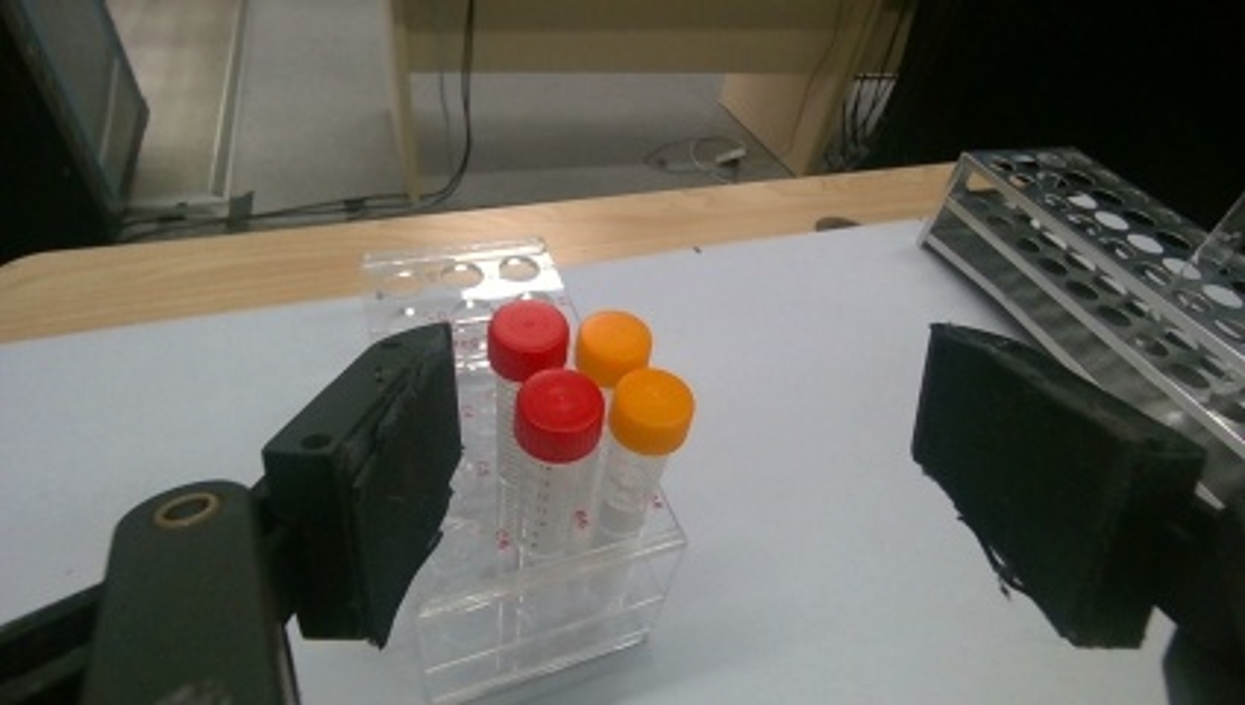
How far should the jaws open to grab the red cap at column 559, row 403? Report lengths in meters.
0.019 meters

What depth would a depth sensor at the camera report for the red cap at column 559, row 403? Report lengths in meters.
0.148 meters

